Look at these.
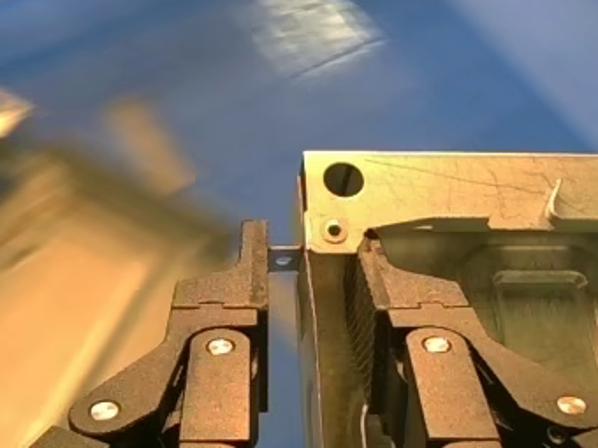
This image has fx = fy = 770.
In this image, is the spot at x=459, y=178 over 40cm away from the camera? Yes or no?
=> No.
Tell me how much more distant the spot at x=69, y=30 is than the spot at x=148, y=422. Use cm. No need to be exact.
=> 21cm.
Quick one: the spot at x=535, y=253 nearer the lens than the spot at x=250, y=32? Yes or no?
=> Yes.
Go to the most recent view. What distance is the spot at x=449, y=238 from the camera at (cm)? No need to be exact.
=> 16cm.
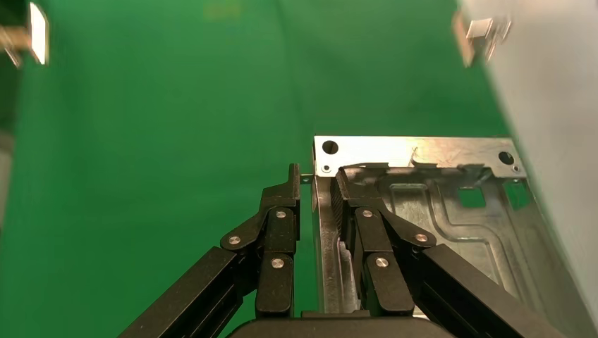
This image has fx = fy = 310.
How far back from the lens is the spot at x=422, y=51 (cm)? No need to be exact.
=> 38cm.
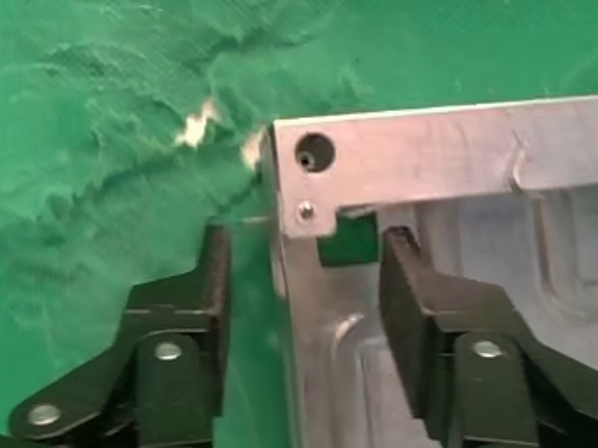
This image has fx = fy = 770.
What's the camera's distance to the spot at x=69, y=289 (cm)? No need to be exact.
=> 17cm.
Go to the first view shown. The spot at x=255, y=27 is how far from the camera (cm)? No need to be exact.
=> 33cm.
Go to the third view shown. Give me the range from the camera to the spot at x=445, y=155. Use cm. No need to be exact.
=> 15cm.
